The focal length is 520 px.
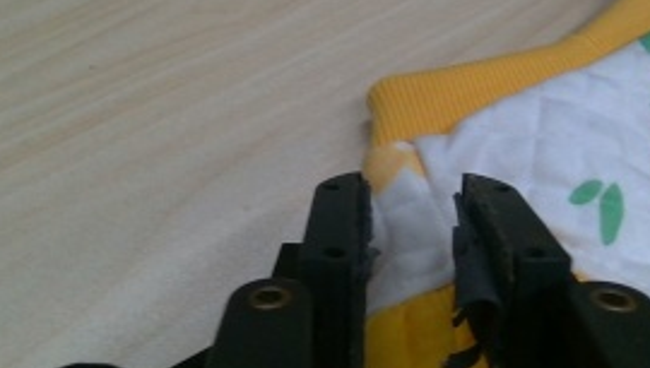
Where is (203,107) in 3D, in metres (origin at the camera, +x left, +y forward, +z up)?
(0.033, 0.148, 0.021)

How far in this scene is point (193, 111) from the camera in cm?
14.8

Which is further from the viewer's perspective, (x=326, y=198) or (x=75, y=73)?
(x=75, y=73)

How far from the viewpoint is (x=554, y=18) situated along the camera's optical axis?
167 mm

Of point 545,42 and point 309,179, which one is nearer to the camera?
point 309,179

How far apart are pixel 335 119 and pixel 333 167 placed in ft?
0.051

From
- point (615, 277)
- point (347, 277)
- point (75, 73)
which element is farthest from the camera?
point (75, 73)

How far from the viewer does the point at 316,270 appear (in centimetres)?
7.5

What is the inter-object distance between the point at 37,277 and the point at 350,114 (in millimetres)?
87

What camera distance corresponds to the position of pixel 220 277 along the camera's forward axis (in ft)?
0.414

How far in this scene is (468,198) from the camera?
0.298ft

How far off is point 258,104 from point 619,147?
0.309 feet

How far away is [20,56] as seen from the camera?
6.11 inches

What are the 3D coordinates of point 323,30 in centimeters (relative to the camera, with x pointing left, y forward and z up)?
(0.0, 16.3, 4.7)

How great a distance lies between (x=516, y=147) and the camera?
11.5 centimetres

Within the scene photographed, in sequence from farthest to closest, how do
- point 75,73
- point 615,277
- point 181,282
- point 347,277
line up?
1. point 75,73
2. point 181,282
3. point 615,277
4. point 347,277

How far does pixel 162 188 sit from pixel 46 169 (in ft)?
0.098

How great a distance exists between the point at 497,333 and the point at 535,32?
0.403 feet

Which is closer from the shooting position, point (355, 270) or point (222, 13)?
point (355, 270)

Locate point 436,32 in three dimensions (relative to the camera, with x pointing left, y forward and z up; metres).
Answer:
(-0.035, 0.163, 0.048)

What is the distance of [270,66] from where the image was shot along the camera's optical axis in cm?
15.6

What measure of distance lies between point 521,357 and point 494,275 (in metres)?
0.012

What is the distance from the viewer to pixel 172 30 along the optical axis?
0.528ft
